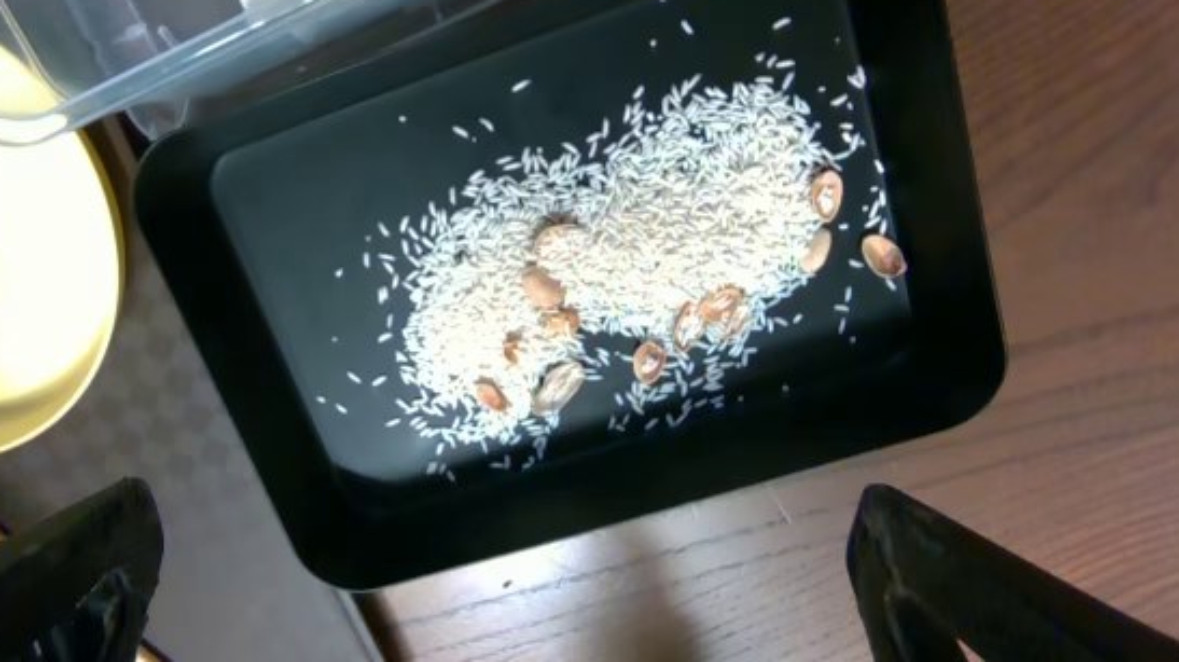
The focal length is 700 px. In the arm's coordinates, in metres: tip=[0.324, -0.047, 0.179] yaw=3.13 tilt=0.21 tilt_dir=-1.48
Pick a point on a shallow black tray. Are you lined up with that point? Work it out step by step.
Shallow black tray: at (270, 186)
Going straight down, the gripper lands at: (509, 272)
Offset right in the image ≈ -0.093 m
Offset up in the image ≈ 0.033 m
Image right, in the arm's axes = (cos(yaw), sin(yaw)) = (cos(3.13), sin(3.13)) = (-1.000, 0.012)
Image up, in the arm's axes = (-sin(yaw), cos(yaw)) = (-0.012, -1.000)
Move = offset right × image right + offset up × image up = -0.093 × (-1.000, 0.012) + 0.033 × (-0.012, -1.000) = (0.093, -0.034) m
Goal = tip + move = (0.324, -0.047) + (0.093, -0.034) = (0.417, -0.081) m
Distance to move = √(0.093² + (-0.034)²) = 0.099 m
Lined up (within 0.02 m)? 0.099 ≥ 0.02, so no
